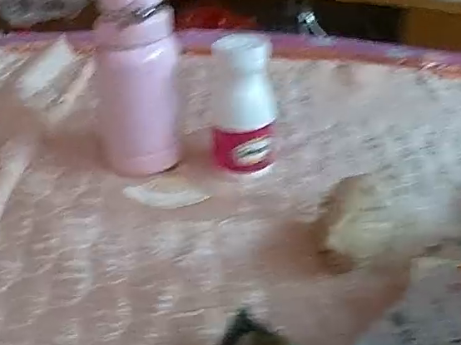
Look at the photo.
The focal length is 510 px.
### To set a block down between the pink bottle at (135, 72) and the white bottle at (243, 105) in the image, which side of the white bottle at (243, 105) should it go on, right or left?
left

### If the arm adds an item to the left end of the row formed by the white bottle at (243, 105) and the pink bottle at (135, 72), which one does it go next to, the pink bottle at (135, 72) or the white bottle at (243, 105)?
the pink bottle

